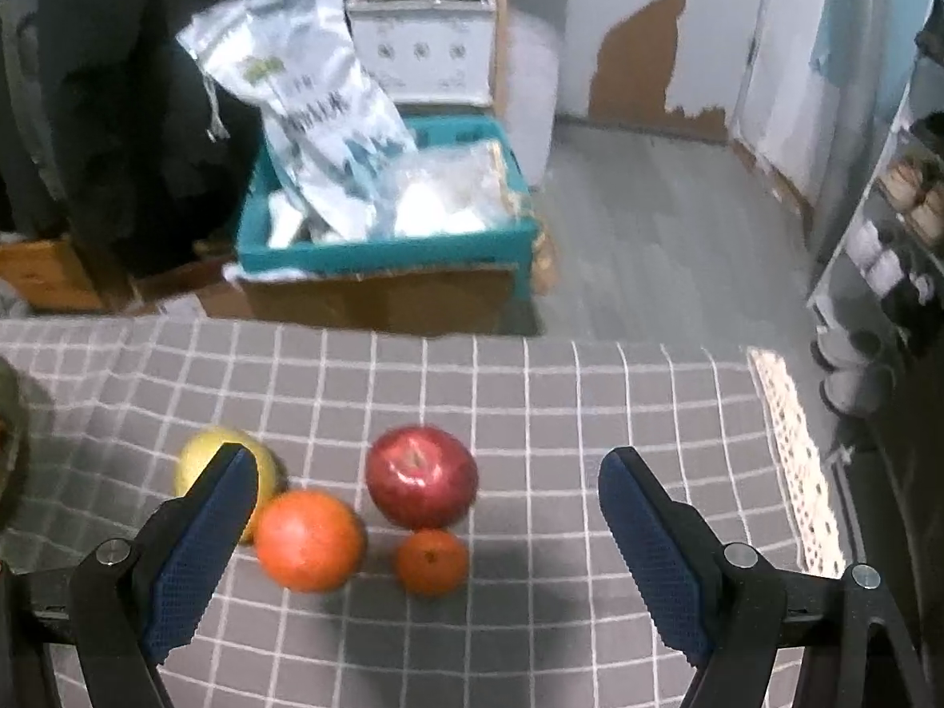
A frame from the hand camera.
If the photo were flipped horizontally, which side would the big orange seen at (309, 543) be on, left or right?
Answer:
Right
If the photo were rotated 360 degrees, which side would the big orange seen at (309, 543) end up on, left or right?
Answer:
Left
